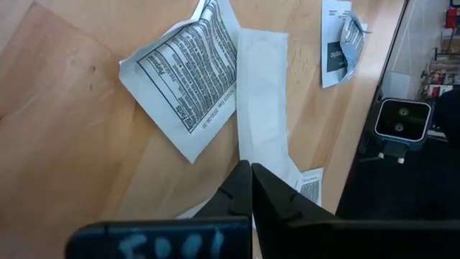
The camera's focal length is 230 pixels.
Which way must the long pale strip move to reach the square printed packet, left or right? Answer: left
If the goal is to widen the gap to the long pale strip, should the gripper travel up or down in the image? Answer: down
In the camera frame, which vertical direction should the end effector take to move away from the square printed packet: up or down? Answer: down
